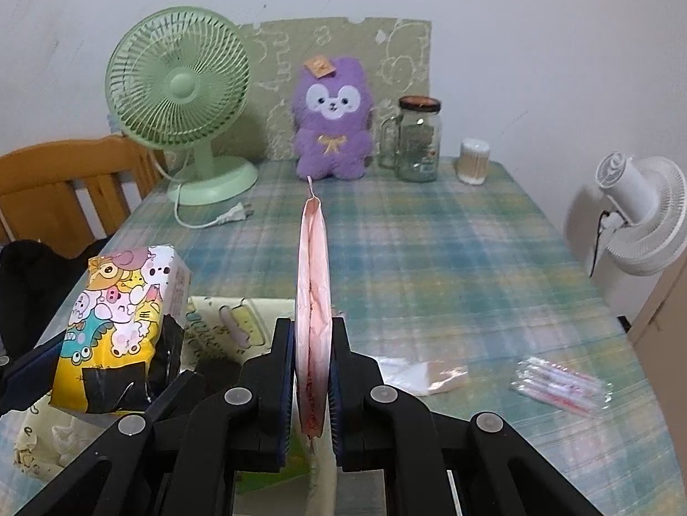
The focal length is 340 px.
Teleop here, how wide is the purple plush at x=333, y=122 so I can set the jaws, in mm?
136 millimeters
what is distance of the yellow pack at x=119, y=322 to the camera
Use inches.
The camera is 4.5 inches from the yellow pack at x=119, y=322.
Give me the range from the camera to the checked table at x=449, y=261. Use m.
About 0.396 meters.
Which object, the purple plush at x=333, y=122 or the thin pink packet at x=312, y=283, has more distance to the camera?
The purple plush is the more distant one.
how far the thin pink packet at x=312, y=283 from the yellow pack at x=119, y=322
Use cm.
Roughly 7.6 centimeters in a straight line.
